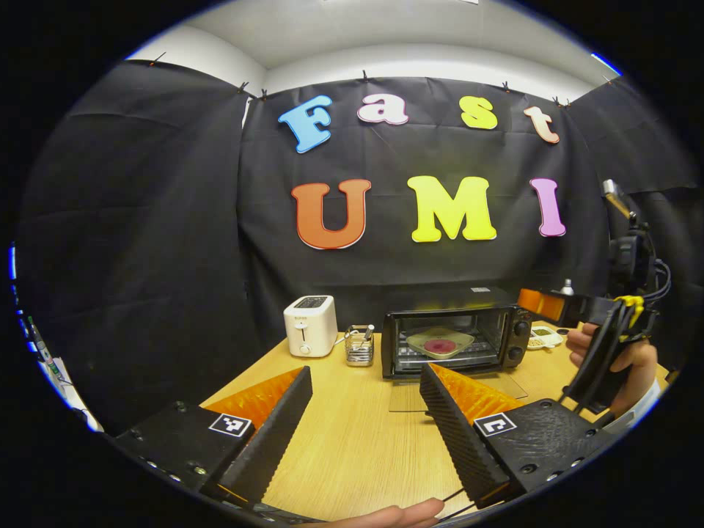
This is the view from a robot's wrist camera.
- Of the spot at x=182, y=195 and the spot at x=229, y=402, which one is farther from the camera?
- The spot at x=182, y=195
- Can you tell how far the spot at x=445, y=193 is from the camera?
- About 79.3 cm
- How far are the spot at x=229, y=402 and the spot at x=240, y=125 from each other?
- About 116.6 cm
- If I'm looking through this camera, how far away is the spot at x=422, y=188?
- About 80.6 cm
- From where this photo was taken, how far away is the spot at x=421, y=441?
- About 26.7 cm
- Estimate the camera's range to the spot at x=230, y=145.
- About 78.1 cm
